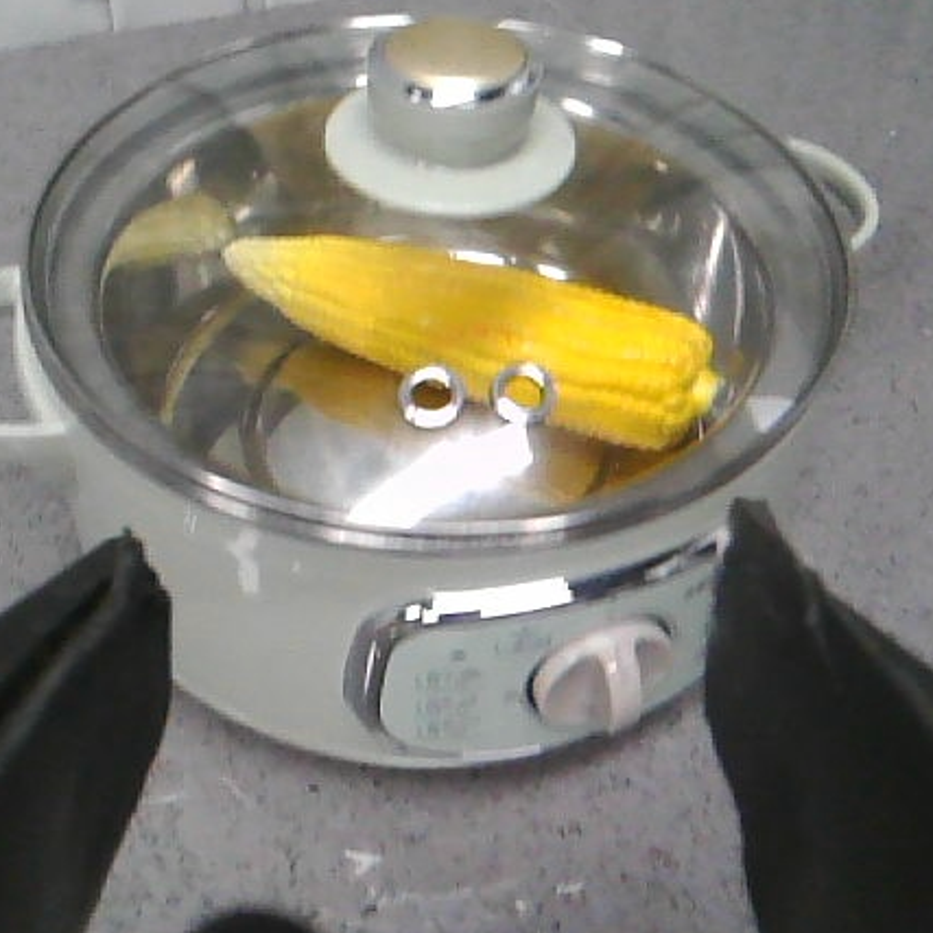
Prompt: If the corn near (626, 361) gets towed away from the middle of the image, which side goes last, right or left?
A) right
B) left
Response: B

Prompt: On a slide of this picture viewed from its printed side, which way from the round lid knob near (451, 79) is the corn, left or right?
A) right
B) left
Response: A

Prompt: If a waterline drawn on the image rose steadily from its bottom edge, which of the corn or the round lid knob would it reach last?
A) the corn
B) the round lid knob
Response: B

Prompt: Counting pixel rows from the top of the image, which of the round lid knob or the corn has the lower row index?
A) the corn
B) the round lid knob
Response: B

